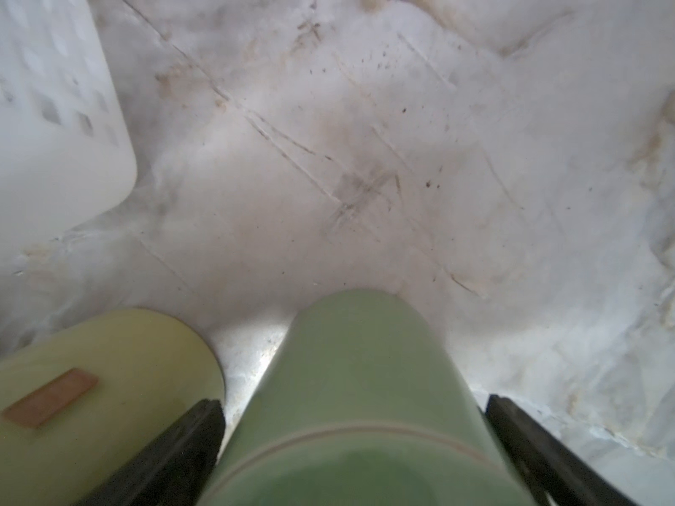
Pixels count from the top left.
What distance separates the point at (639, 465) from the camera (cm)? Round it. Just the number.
14
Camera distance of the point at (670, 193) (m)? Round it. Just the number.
0.11
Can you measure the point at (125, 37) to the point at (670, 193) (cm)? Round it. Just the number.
23
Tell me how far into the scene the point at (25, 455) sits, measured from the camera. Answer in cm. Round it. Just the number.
7
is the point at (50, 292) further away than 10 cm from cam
yep
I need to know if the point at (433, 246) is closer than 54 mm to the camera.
nope
